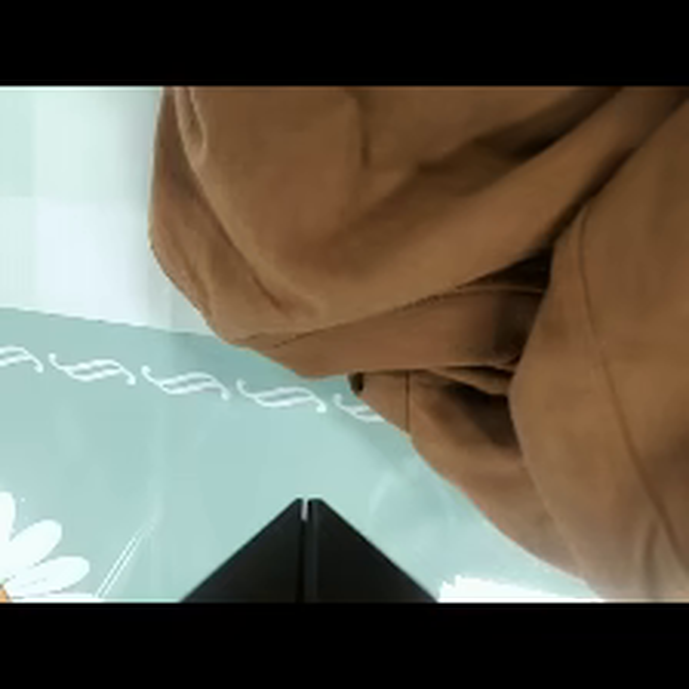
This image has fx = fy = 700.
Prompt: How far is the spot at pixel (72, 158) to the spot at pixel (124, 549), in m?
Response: about 0.160 m

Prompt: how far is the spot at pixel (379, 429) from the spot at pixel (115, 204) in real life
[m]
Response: about 0.126 m

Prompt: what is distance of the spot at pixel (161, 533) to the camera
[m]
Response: about 0.298 m

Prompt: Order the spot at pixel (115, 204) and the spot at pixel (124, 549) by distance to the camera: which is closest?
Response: the spot at pixel (115, 204)

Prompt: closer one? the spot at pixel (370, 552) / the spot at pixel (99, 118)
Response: the spot at pixel (370, 552)

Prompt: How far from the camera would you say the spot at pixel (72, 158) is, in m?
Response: about 0.244 m

